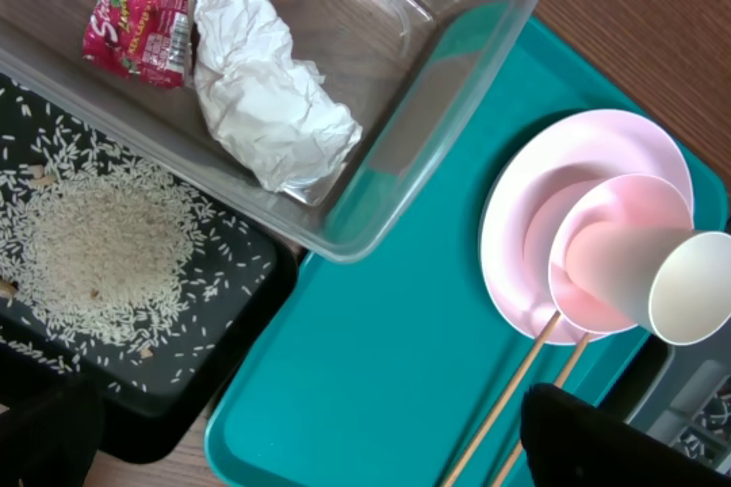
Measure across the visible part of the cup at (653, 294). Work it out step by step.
Real size ~ 6.8 cm
Edge pixels: (651, 331), (659, 227)
Size in the image = sqrt((659 - 651)**2 + (331 - 227)**2) = 104 px
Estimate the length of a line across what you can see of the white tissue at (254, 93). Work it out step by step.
Real size ~ 6.5 cm
Edge pixels: (209, 126), (299, 61)
Size in the image = sqrt((299 - 209)**2 + (126 - 61)**2) = 111 px
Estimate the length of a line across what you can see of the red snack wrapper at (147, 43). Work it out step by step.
Real size ~ 5.8 cm
Edge pixels: (84, 43), (188, 43)
Size in the image = 188 - 84 = 104 px
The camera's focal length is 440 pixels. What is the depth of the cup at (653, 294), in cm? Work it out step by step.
Depth = focal length * real size / size in the image = 440 * 6.8 / 104 = 28.8 cm
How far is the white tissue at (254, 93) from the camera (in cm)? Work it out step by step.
Depth = focal length * real size / size in the image = 440 * 6.5 / 111 = 25.8 cm
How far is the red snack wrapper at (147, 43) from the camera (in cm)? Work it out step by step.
Depth = focal length * real size / size in the image = 440 * 5.8 / 104 = 24.5 cm
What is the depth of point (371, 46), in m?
0.298
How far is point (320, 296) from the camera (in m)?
0.333
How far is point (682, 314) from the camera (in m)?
0.286
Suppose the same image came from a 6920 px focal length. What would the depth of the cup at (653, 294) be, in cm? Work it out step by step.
Depth = focal length * real size / size in the image = 6920 * 6.8 / 104 = 452.5 cm
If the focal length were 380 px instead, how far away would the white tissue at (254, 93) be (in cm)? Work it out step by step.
Depth = focal length * real size / size in the image = 380 * 6.5 / 111 = 22.3 cm
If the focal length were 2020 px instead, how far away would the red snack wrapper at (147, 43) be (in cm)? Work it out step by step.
Depth = focal length * real size / size in the image = 2020 * 5.8 / 104 = 112.7 cm
